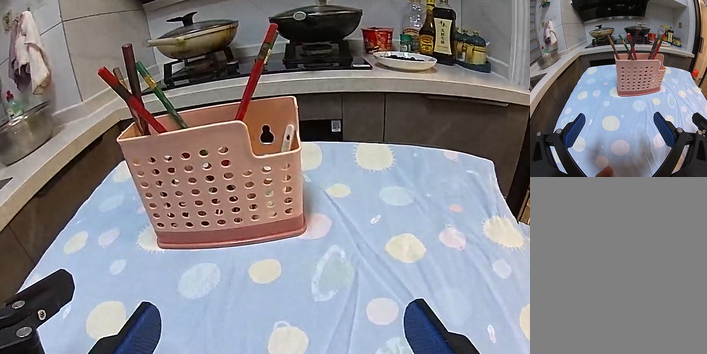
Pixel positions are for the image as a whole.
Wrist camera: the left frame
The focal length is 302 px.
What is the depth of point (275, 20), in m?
0.81
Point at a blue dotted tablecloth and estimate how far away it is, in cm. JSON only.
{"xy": [353, 283], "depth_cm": 28.3}
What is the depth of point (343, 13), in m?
0.75
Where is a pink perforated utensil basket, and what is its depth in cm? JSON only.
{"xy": [215, 181], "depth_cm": 29.3}
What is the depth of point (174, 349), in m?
0.24
